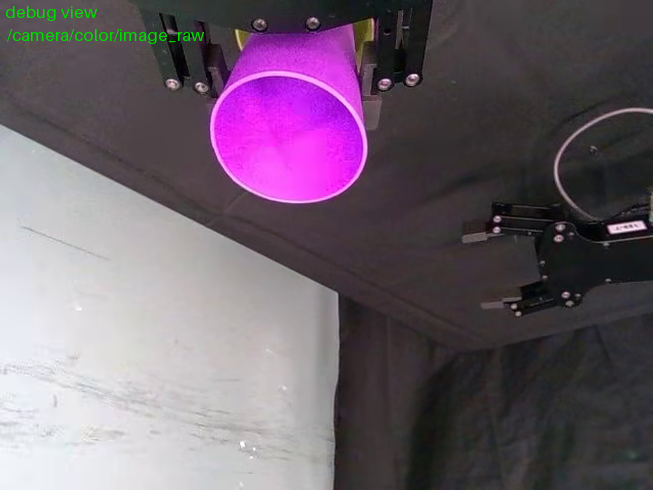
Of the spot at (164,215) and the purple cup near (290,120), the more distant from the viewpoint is the spot at (164,215).
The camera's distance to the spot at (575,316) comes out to 64 cm.
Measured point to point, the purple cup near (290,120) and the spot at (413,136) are 19 cm apart.
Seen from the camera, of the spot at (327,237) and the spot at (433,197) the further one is the spot at (327,237).
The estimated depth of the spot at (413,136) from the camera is 35 cm.
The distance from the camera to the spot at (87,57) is 30 cm.
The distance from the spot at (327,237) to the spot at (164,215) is 40 cm.
